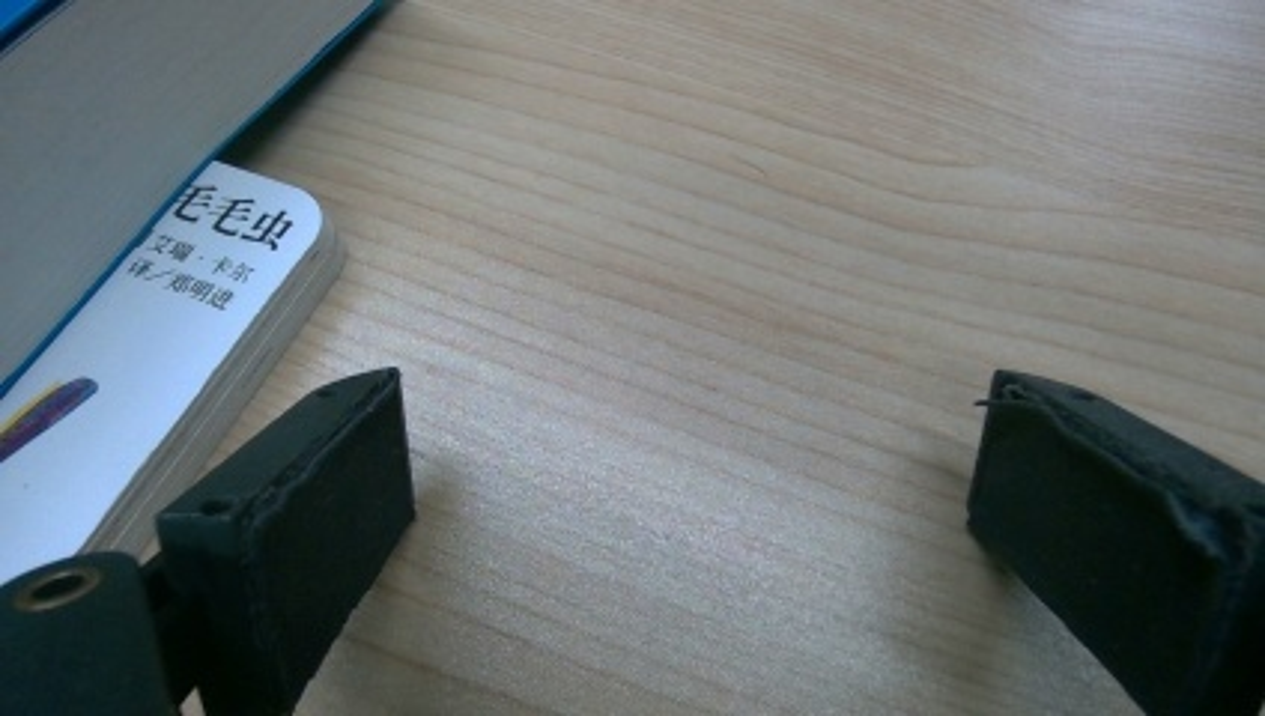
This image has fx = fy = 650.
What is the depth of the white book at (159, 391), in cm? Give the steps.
Real size ≈ 2.9 cm
Edges: (72, 323), (218, 437)
Size in the image = √((218 − 72)² + (437 − 323)²) = 185 px
Distance = focal length × real size / size in the image = 650 × 2.9 / 185 = 10.2 cm
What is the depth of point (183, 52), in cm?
10.7
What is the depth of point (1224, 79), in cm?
14.2
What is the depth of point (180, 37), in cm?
10.6
